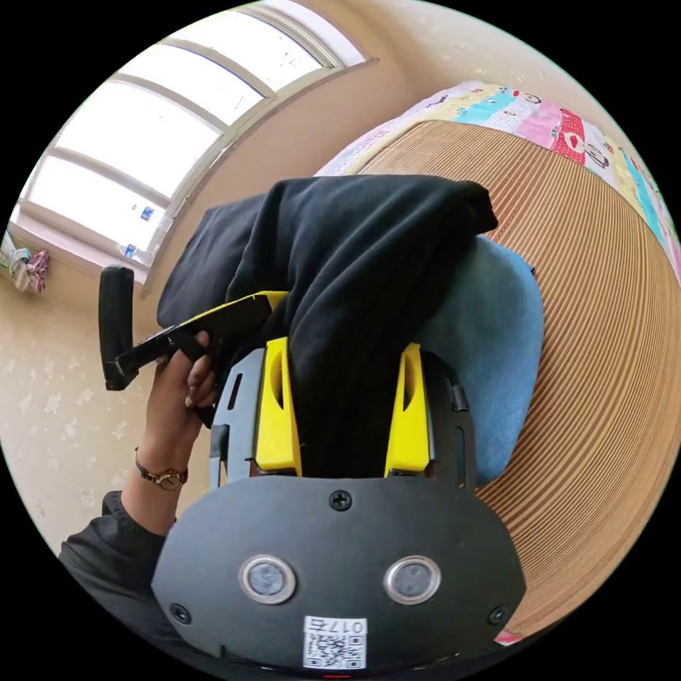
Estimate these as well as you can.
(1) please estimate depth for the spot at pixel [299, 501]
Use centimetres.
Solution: It's roughly 4.4 cm from the lens.
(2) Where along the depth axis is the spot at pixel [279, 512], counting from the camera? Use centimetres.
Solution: The depth is 4.1 cm.
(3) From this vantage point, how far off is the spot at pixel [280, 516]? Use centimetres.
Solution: Its depth is about 4.1 cm.
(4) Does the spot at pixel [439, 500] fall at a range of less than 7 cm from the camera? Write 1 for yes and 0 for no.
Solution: 1
